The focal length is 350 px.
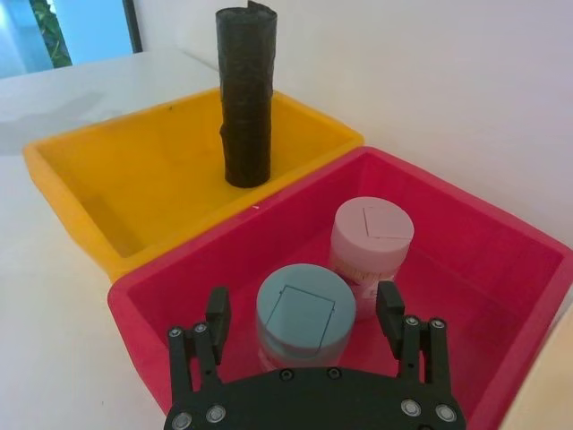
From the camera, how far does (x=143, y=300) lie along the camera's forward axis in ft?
0.655

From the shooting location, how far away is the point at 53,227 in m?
0.313

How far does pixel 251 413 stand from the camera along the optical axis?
9.9 centimetres

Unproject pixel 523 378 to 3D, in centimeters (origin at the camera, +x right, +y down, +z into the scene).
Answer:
(10.7, 7.4, 15.8)

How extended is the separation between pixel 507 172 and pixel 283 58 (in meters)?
0.279

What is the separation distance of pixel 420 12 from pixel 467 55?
0.054 meters

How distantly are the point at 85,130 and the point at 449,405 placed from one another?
32.8 cm

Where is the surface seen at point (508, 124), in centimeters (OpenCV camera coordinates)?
(18.1, -7.5, 28.6)

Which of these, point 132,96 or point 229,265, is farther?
point 132,96

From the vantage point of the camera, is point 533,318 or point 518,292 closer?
point 533,318

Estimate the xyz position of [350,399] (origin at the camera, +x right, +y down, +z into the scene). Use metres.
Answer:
(0.018, 0.054, 0.102)

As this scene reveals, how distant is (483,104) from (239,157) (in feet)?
0.707

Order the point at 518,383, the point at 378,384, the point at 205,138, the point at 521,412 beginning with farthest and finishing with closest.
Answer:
1. the point at 205,138
2. the point at 521,412
3. the point at 518,383
4. the point at 378,384

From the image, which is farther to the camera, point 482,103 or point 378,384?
point 482,103

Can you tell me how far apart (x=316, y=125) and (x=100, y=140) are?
0.200m

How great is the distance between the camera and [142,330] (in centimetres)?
17.1

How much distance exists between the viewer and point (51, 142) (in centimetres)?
28.8

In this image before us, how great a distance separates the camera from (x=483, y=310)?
267 millimetres

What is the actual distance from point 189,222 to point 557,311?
0.275m

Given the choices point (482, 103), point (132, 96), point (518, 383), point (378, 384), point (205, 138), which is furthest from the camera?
point (132, 96)

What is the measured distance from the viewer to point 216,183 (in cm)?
35.9

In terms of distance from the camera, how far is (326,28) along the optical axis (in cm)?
36.7

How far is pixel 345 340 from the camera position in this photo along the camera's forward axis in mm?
162
